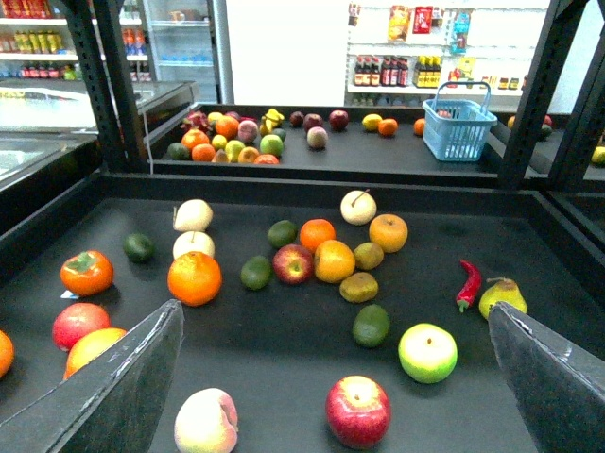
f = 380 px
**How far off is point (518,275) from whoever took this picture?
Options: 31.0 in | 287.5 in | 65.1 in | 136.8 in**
31.0 in

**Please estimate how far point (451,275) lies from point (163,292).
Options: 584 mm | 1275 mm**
584 mm

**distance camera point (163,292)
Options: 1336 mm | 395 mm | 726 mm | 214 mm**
726 mm

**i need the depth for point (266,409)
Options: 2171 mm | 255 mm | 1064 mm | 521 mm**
521 mm

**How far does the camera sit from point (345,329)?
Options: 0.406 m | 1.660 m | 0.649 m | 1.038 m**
0.649 m

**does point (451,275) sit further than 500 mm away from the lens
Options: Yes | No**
Yes

